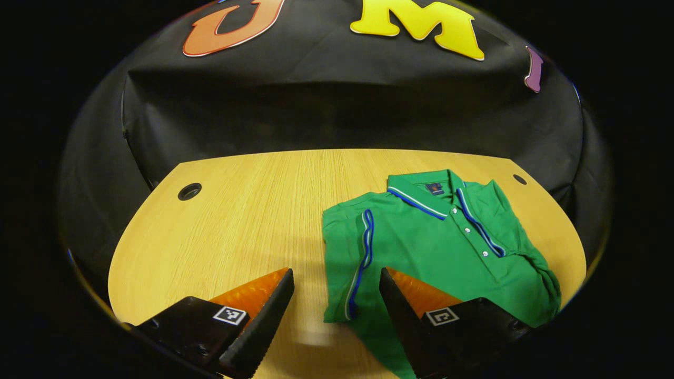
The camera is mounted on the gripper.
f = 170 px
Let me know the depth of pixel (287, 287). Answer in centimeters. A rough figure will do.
11cm

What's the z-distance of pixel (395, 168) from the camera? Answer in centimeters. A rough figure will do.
31cm

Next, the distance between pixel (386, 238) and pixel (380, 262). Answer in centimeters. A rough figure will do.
4cm

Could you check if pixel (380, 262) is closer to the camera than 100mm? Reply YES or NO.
NO

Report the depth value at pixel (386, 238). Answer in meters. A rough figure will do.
0.19m

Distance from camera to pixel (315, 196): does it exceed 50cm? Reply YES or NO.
NO

